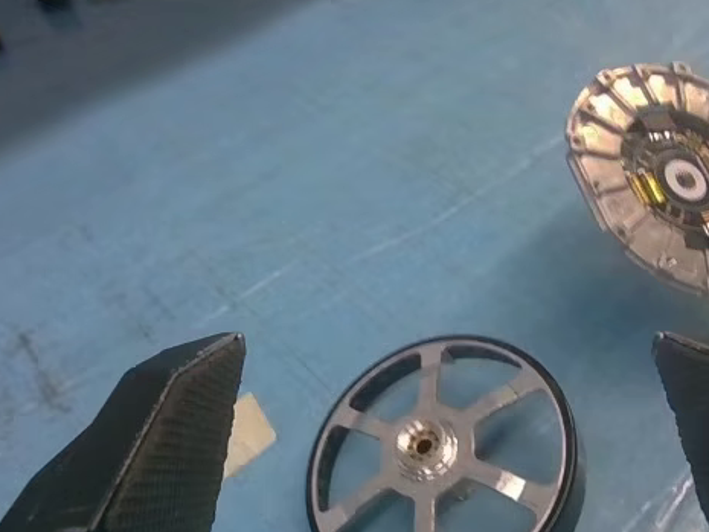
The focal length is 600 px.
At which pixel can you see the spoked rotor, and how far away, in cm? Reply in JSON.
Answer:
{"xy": [444, 465], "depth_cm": 17.8}

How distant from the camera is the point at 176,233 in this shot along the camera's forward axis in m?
0.309

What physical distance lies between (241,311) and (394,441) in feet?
0.351

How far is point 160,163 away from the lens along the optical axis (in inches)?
14.01

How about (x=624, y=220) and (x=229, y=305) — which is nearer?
(x=624, y=220)

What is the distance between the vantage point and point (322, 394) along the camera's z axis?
22.3 cm

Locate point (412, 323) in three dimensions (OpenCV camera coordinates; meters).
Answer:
(0.024, 0.024, 0.241)

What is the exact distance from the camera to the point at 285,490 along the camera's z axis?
19.7cm

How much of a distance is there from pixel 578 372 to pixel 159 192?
0.240 meters

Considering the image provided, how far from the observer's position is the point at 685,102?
0.210m

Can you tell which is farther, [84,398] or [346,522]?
[84,398]

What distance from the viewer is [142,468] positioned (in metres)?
0.066

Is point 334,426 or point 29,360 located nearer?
point 334,426

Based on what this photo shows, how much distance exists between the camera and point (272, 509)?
19.3cm

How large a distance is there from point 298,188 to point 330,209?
0.027 meters

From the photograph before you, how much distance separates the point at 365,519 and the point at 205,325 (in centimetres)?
11.7

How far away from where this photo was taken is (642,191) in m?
0.197

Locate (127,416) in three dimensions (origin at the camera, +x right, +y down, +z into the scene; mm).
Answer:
(-27, 18, 71)
